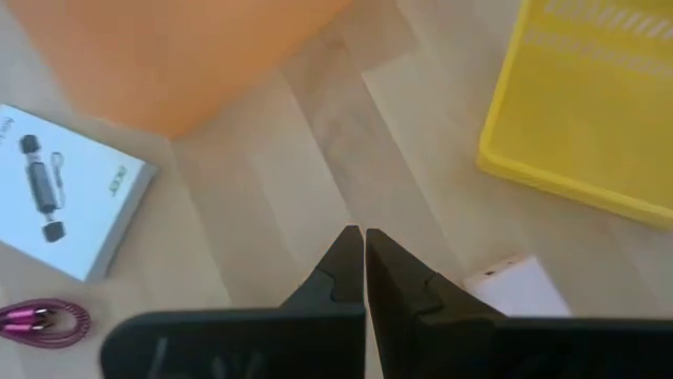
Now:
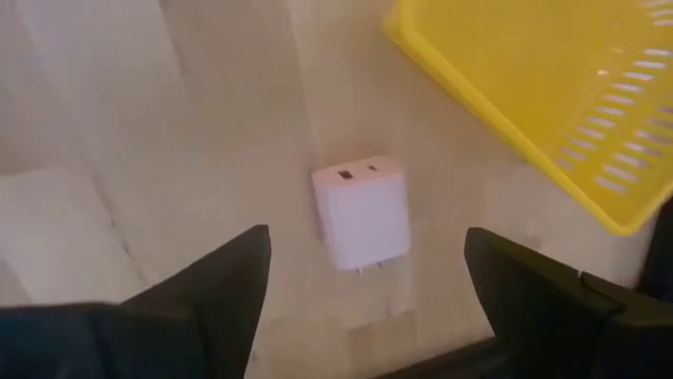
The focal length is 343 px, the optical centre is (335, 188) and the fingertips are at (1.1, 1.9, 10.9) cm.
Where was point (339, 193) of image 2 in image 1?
[489, 285]
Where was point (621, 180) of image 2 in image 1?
out of view
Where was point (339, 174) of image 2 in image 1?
[484, 274]
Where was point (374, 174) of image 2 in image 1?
[512, 264]
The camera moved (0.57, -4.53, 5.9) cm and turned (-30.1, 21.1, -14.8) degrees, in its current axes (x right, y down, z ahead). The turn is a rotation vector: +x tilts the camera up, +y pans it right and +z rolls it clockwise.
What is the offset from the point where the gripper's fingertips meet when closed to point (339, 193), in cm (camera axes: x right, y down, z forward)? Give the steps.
In image 1: (489, 285)
Lens distortion: small
With the camera's turn undone = (489, 285) rotated by (30.1, -21.1, 14.8) degrees = (347, 117)
Parallax in y = 117 − 193 = -76 px
Pixels from centre = 117 − 188 = -71 px
Depth = (focal length × move down − pixels from centre × move ahead) / parallax = (343 × (-4.53) − (-71) × 5.9) / (-76) = (-1553.79 − (-418.9)) / (-76) = -1134.89 / (-76) = 14.9 cm
Right of the camera = (x − centre x) × depth / focal length = (339 − 335) × 14.9 / 343 = 0.2 cm
Down from the camera = (y − centre y) × depth / focal length = (193 − 188) × 14.9 / 343 = 0.2 cm
Offset = (right, down, depth) − fingertips = (0.2, 0.2, 14.9) − (1.1, 1.9, 10.9) = (-0.9, -1.7, 4.0) cm
Is that point where the fingertips would close? no
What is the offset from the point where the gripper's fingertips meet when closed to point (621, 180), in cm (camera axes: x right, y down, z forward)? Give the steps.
In image 1: out of view, so can't triangulate
Depth by eye ≈ 16.7 cm
Right of the camera ≈ 14.1 cm
Down from the camera ≈ -0.4 cm
Offset = (right, down, depth) − fingertips = (14.1, -0.4, 16.7) − (1.1, 1.9, 10.9) = (13.0, -2.3, 5.8) cm
Is that point where the fingertips would close? no
